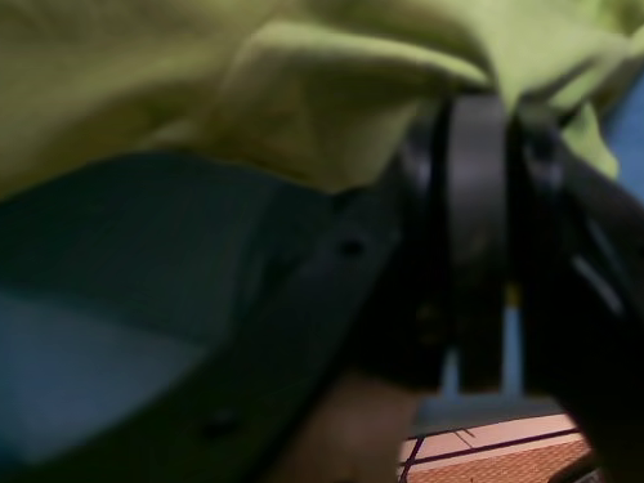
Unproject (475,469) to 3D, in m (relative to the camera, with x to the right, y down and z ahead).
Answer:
(0.219, 0.320, 1.007)

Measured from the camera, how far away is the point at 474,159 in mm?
96

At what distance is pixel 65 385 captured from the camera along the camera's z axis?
0.985 feet

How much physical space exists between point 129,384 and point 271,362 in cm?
23.3

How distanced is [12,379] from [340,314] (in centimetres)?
26.4

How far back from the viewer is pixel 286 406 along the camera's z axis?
0.064 meters

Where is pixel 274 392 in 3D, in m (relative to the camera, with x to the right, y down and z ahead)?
(-0.003, 0.013, 0.066)

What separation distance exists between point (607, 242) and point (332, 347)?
0.109 feet

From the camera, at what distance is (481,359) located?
0.333ft

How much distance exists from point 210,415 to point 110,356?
24.2cm

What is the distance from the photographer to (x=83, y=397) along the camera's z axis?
0.973 feet

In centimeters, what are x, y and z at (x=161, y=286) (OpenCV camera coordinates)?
(-5.7, 1.6, 29.2)

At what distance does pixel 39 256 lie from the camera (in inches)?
12.29

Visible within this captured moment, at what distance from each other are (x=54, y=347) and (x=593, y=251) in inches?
10.31

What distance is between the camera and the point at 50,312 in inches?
12.10

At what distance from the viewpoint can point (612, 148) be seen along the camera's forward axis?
0.235 m

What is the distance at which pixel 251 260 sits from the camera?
0.919 feet

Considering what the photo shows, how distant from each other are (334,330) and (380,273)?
0.41 inches
